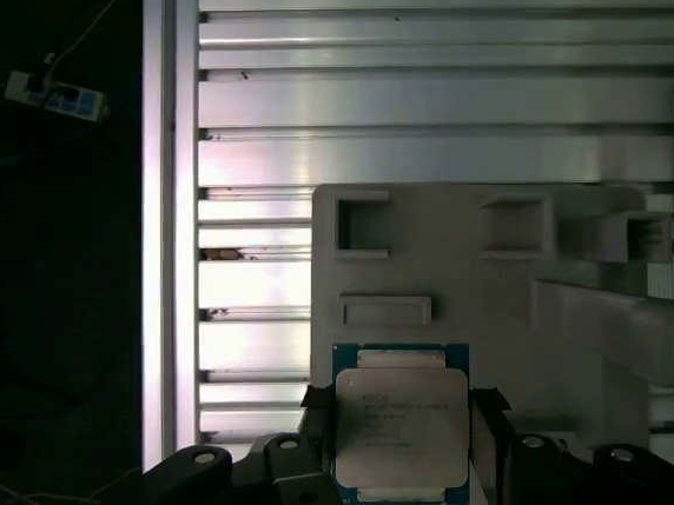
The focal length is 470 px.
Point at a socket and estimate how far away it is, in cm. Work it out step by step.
Pixel: (74, 101)
Edges: (7, 84), (106, 109)
Apparent span = √((106 − 7)² + (109 − 84)²) = 102 px
Physical span ≈ 24.3 cm
Distance from the camera = focal length × physical span ÷ apparent span = 470 × 24.3 ÷ 102 = 112.0 cm
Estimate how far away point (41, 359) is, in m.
1.101
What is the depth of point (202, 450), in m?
0.103
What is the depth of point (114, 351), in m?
1.106
